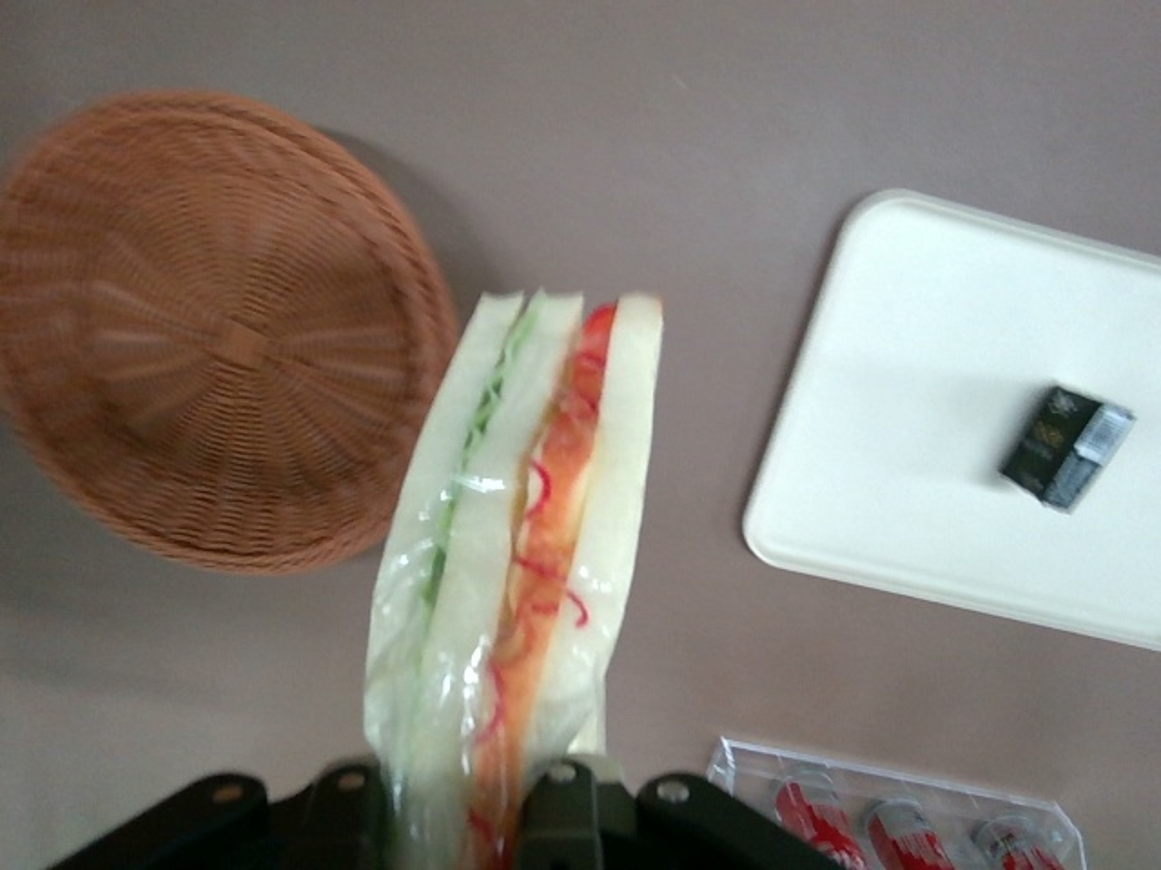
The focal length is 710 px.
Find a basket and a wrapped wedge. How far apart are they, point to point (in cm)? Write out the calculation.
Basket: at (202, 334), depth ≈ 45.7 cm
Wrapped wedge: at (517, 580), depth ≈ 12.1 cm
Offset across the image ≈ 25.7 cm
Depth offset = 45.7 − 12.1 = 33.6 cm
Distance = √(offset across the image² + depth offset²) = √(25.7² + 33.6²) = 42.3 cm
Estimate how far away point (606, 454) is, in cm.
13.6
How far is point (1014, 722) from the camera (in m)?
0.57
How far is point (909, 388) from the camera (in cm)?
48.0
